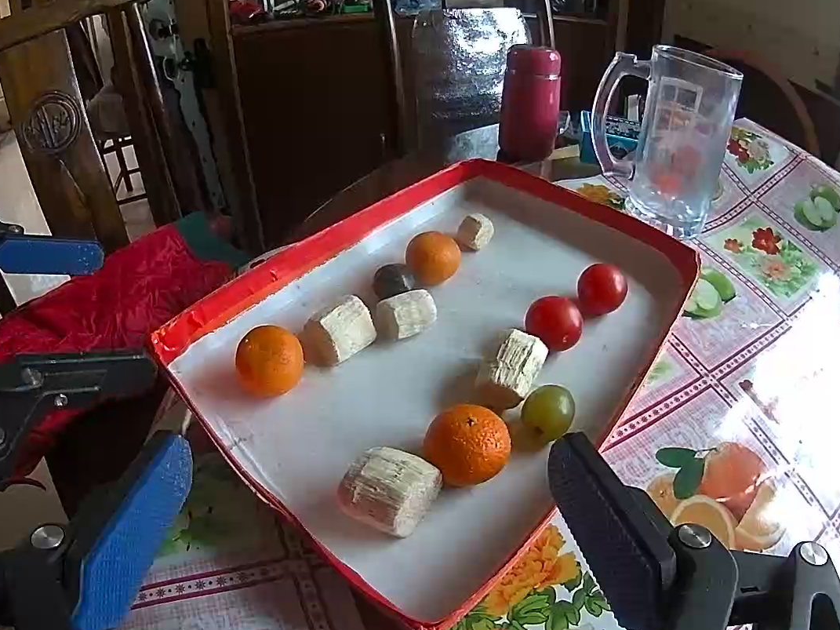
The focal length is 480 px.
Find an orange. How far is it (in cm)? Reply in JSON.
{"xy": [465, 439], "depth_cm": 18.5}
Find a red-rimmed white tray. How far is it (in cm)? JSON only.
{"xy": [291, 446], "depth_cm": 22.0}
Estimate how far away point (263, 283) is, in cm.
28.8
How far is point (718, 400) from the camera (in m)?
0.220
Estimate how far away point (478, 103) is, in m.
0.754
